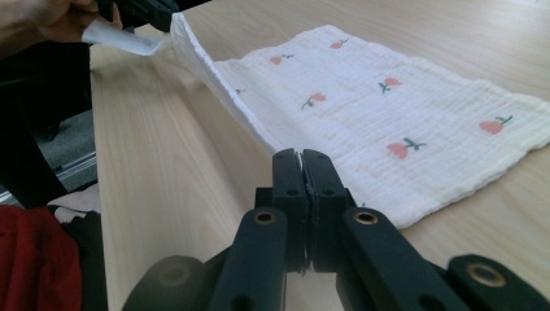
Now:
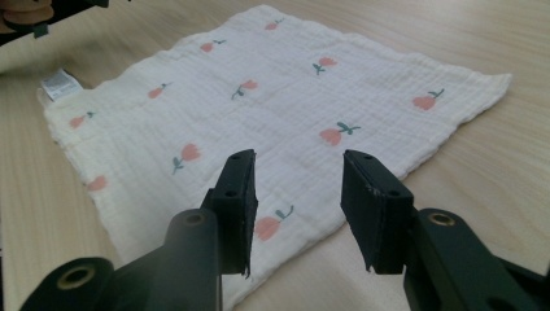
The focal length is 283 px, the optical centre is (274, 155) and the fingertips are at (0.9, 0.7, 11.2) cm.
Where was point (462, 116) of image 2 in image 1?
[532, 143]
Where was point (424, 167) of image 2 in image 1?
[491, 187]
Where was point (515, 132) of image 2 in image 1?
out of view
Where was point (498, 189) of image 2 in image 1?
out of view
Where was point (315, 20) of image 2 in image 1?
[379, 42]
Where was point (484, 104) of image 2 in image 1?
out of view
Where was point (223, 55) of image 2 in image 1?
[292, 68]
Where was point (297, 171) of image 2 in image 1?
[367, 179]
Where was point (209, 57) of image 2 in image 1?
[278, 69]
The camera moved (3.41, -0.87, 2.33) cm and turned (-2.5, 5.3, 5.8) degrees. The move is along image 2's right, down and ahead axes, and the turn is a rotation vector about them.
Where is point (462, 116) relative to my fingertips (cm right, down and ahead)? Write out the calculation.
Match in image 1: (532, 143)
Lens distortion: small
Without the rotation = (532, 143) rotated by (2.5, -5.3, -5.8) degrees = (486, 109)
Shift in x = 486 - 462 = 24 px
Pixels from centre = 486 - 274 = 212 px
Depth = (focal length * move right - pixels from centre * move ahead) / shift = (283 * 3.41 - 212 * 2.33) / 24 = (965.03 - 493.96) / 24 = 471.07 / 24 = 19.6 cm
Right of the camera = (x - centre x) * depth / focal length = (462 - 274) * 19.6 / 283 = 13.0 cm
Down from the camera = (y - centre y) * depth / focal length = (116 - 155) * 19.6 / 283 = -2.7 cm
From the fingertips = (right, down, depth) - fingertips = (13.0, -2.7, 19.6) - (0.9, 0.7, 11.2) = (12.1, -3.4, 8.4) cm
Would closing now pinch that exact spot? no
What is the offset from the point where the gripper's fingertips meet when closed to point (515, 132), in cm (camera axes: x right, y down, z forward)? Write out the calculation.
Match in image 1: out of view, so can't triangulate
Estimated depth ~ 18.1 cm
Right of the camera ~ 15.6 cm
Down from the camera ~ -1.4 cm
From the fingertips = (right, down, depth) - fingertips = (15.6, -1.4, 18.1) - (0.9, 0.7, 11.2) = (14.7, -2.1, 6.9) cm
Would closing now pinch that exact spot? no
